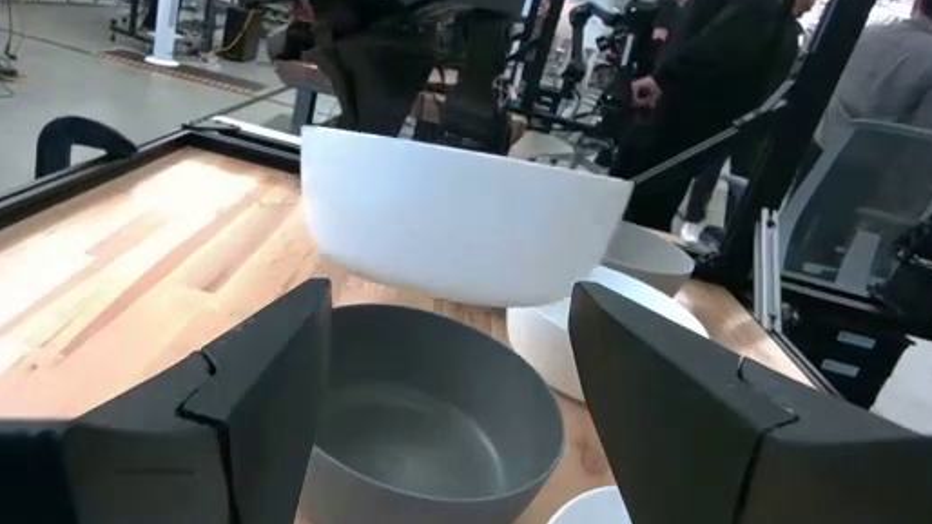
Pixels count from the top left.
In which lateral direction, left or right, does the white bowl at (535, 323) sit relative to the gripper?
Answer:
right
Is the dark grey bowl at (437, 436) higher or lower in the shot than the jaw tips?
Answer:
lower
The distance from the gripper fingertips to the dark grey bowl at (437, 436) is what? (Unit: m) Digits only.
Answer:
0.292
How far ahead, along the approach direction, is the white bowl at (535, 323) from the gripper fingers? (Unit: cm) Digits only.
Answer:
28.0
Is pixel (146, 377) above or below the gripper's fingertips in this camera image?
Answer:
below
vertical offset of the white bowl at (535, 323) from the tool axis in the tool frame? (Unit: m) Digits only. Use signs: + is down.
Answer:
0.172
